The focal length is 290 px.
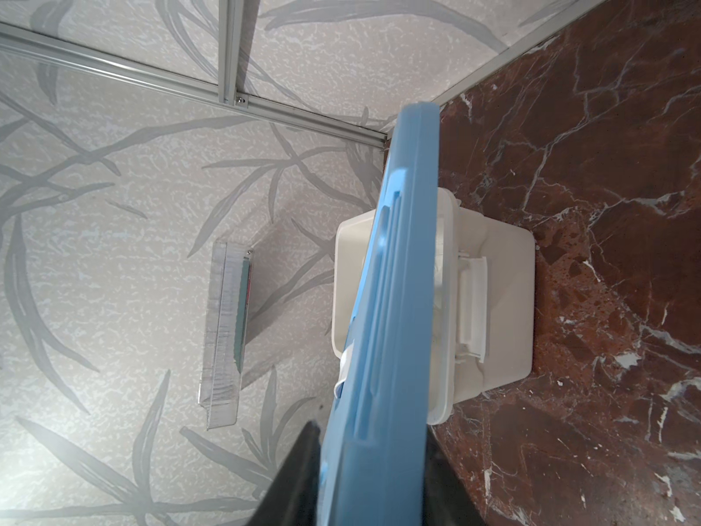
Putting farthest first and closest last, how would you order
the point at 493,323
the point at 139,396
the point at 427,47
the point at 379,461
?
the point at 139,396 > the point at 427,47 > the point at 493,323 > the point at 379,461

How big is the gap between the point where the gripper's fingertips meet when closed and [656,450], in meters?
0.35

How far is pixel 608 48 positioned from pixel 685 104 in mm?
106

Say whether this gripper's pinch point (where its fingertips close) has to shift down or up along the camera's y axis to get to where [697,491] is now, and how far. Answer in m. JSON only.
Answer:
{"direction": "down", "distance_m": 0.132}

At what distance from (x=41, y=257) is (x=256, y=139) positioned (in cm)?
46.9

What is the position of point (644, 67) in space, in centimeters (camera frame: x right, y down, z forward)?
(29.6, -18.4, 28.8)

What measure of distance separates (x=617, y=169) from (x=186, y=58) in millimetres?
706

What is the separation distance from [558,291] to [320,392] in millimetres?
645

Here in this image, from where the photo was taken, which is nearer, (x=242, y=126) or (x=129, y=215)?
(x=129, y=215)

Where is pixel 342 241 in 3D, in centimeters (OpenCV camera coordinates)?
(-1.5, -3.7, 57.3)

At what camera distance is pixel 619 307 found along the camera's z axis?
29.6cm

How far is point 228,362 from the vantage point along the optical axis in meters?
0.68

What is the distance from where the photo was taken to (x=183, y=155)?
0.67m

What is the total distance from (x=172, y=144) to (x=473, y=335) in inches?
27.48

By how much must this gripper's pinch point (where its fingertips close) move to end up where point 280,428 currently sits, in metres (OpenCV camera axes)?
(-0.183, 0.353, 0.684)

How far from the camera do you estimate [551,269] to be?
36.2 cm

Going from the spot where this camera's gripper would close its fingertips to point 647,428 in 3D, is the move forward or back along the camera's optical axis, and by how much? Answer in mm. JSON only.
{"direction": "forward", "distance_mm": 179}

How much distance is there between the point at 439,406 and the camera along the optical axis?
0.954 feet

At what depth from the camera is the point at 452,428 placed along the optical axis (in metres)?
0.51

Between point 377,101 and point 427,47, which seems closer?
point 427,47

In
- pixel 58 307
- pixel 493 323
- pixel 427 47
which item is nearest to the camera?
pixel 493 323

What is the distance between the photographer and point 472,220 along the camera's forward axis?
31.2 cm

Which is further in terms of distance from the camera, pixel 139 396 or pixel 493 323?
pixel 139 396

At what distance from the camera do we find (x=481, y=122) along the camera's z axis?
1.585 ft

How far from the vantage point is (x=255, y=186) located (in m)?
0.73

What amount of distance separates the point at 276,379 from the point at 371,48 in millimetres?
713

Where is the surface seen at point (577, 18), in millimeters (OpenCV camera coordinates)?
(285, -286, 362)
